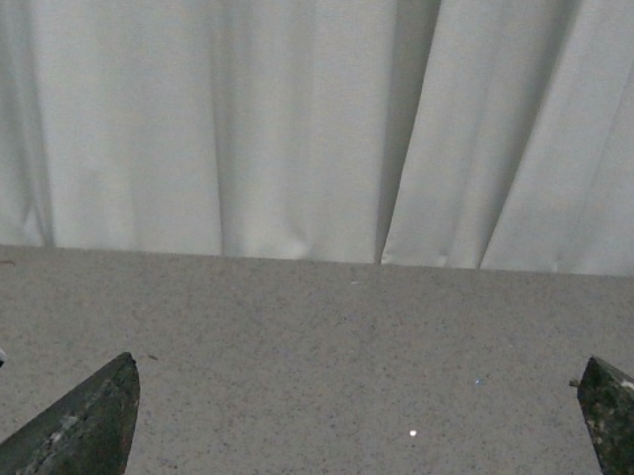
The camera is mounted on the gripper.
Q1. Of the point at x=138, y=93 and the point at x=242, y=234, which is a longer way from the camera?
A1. I'd go with the point at x=242, y=234.

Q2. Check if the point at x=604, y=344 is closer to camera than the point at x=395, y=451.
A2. nope

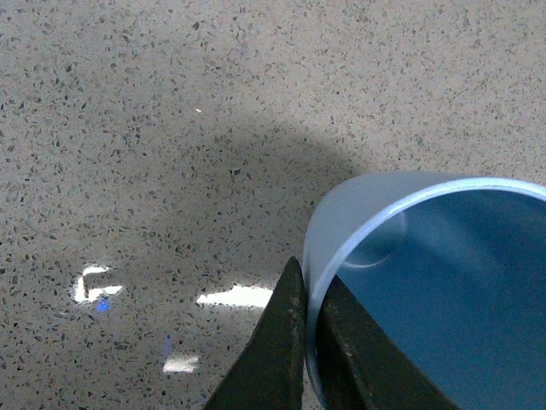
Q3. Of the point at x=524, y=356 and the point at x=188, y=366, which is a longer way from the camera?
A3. I'd go with the point at x=188, y=366.

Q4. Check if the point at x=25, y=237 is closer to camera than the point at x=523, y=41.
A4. yep

